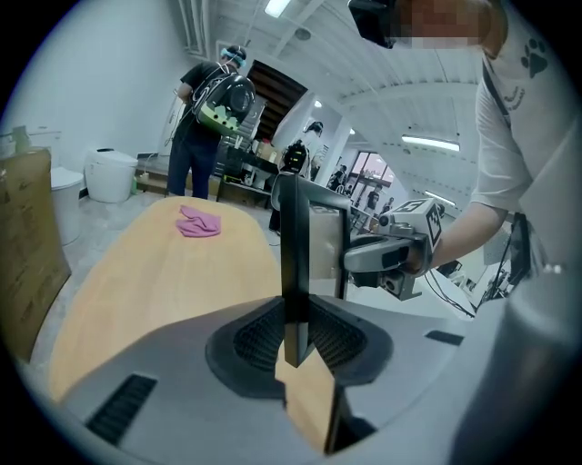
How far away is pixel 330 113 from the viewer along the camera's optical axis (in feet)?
9.48

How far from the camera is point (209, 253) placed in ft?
1.17

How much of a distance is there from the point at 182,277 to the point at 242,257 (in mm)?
184

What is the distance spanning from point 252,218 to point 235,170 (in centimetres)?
202.0

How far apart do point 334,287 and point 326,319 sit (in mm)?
74

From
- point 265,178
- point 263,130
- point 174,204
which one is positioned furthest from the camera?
point 263,130

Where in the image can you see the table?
(154, 291)

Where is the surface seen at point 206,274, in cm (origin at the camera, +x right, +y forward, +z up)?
(-20.8, 29.1, -10.8)

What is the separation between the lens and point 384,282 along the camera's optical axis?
0.635 ft

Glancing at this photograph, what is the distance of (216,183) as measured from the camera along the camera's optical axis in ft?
6.67

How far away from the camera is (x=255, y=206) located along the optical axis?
2472 mm

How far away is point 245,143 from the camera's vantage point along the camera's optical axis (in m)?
2.14

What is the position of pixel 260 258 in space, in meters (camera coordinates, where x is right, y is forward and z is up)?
(-0.110, 0.446, -0.095)

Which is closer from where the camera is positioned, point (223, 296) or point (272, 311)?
point (272, 311)

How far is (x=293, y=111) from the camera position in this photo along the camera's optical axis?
2.72 meters

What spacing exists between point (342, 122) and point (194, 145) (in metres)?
3.05

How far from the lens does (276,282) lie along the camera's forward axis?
372mm

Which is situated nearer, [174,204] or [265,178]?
[174,204]
